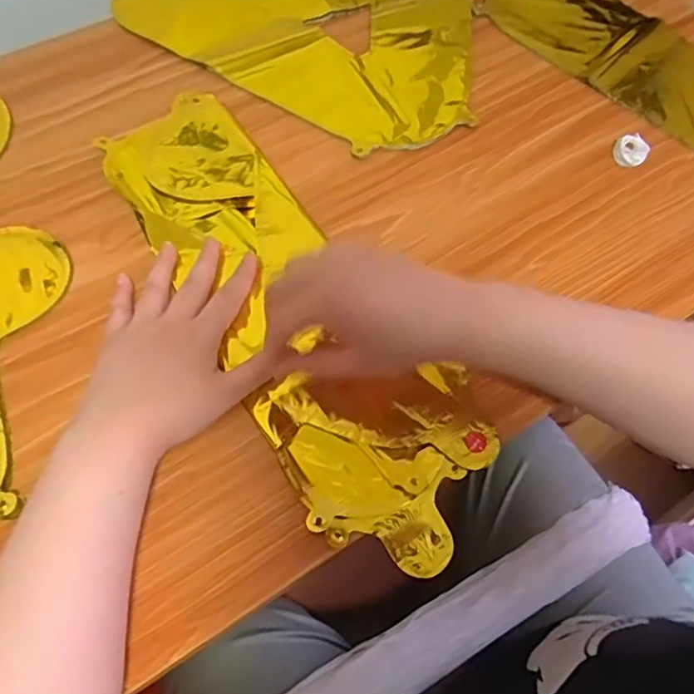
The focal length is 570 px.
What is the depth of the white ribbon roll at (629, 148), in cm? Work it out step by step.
Edges: (612, 151), (650, 151)
True span ≈ 3.4 cm
Apparent span = 650 - 612 = 38 px
Distance = focal length · true span / apparent span = 570 · 3.4 / 38 = 51.0 cm
